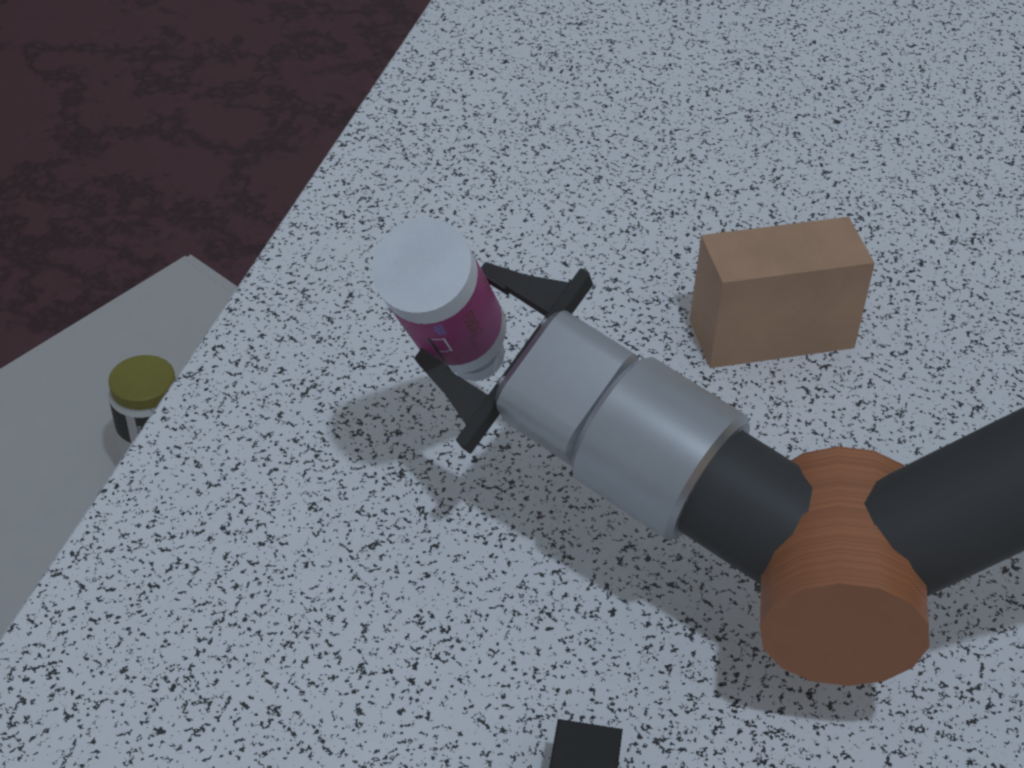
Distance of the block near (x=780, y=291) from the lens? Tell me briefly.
Depth: 891 millimeters.
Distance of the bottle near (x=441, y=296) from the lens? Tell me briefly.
Depth: 731 millimeters.
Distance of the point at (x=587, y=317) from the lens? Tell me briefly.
Depth: 951 millimeters.
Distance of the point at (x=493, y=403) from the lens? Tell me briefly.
Depth: 772 millimeters.
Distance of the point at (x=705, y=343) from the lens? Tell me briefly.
Depth: 925 millimeters.
